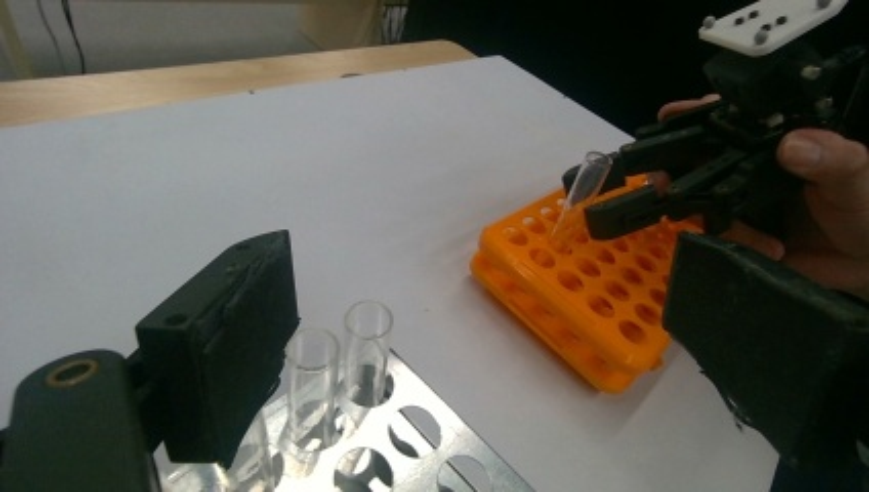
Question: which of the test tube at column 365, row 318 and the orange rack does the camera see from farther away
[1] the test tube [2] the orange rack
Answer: 2

